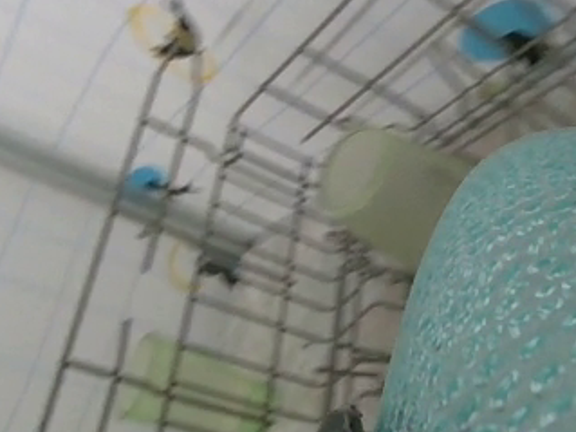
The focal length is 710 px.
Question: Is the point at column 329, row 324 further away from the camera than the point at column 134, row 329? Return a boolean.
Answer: False

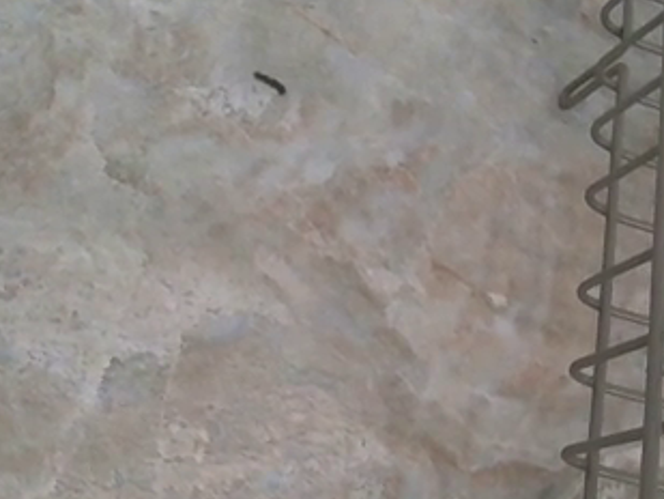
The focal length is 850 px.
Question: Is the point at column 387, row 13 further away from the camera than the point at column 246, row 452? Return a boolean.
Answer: True

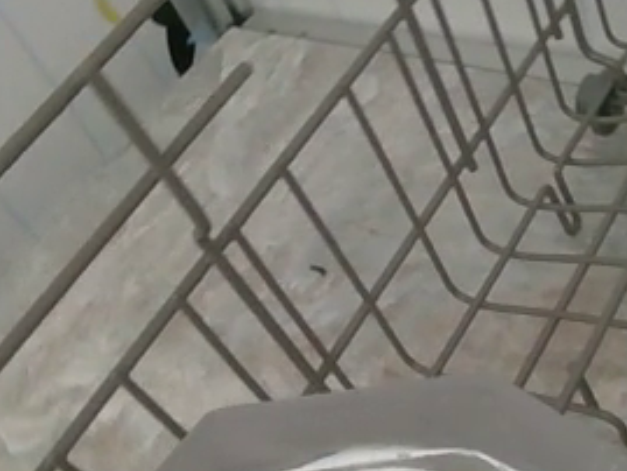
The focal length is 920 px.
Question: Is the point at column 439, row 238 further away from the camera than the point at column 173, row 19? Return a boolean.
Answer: False

